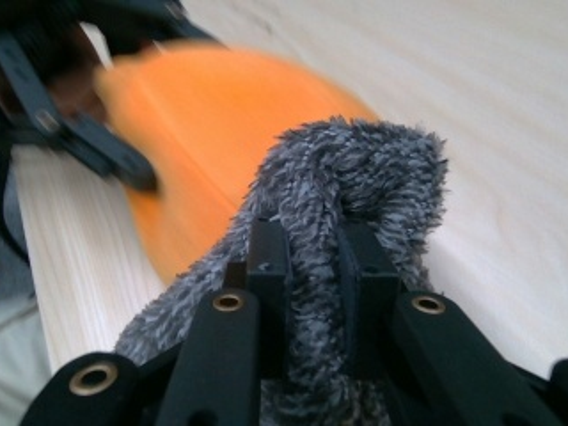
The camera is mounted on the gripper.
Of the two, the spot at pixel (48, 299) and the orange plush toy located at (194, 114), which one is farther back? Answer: The spot at pixel (48, 299).
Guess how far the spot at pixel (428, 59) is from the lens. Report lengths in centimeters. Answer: About 31.1 centimeters.
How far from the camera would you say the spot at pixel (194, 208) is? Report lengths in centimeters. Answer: About 13.7 centimeters.
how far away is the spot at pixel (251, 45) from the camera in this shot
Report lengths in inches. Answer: About 14.4 inches.
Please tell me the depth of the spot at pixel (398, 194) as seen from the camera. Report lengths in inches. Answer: About 4.3 inches.
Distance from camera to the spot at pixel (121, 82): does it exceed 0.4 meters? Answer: No.
